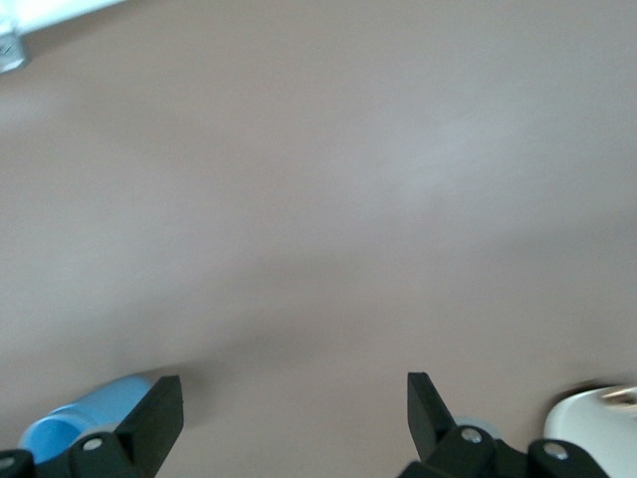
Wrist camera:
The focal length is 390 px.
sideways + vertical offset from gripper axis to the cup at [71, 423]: left by 25.6 centimetres, down by 16.5 centimetres
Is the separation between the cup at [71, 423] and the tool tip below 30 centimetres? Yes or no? no
